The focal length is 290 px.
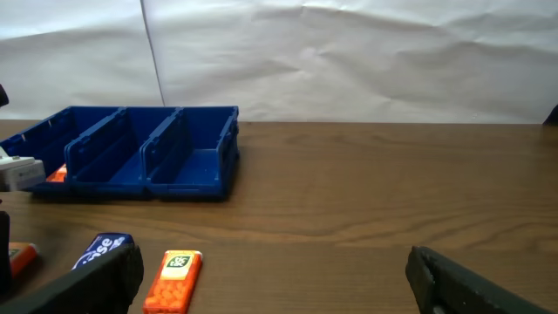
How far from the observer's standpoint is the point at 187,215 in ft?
1.19

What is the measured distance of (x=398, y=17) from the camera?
493 mm

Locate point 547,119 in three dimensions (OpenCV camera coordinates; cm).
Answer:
(55.1, -8.3, 57.8)

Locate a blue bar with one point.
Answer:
(100, 252)

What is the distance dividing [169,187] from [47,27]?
0.45m

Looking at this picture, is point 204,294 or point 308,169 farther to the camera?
point 308,169

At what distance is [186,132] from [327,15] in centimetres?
31.5

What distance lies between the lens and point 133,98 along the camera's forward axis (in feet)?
1.95

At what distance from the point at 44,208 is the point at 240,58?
0.39 meters

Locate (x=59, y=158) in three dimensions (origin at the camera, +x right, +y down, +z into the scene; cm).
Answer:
(-34.3, -0.2, 44.6)

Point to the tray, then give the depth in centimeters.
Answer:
[131,153], 48.3 centimeters

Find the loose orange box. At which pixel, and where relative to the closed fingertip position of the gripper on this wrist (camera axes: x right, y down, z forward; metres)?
(174, 279), offset (-0.095, 0.080, 0.163)

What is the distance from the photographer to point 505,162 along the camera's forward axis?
463 millimetres

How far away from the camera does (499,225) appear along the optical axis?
340mm

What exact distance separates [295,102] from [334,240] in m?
0.33

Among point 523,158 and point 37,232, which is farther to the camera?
point 523,158

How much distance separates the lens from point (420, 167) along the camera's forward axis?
450 millimetres

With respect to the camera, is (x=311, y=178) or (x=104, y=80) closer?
(x=311, y=178)

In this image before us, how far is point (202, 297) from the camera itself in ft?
0.86

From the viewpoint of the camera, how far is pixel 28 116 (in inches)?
25.22
